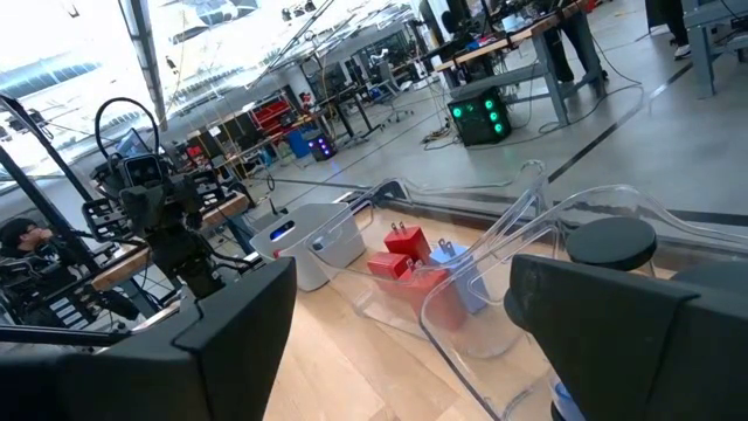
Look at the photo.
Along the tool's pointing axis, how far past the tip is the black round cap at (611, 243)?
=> 9.6 centimeters
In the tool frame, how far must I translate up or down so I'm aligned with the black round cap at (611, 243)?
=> Down 3.7 centimeters
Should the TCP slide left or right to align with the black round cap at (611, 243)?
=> Right
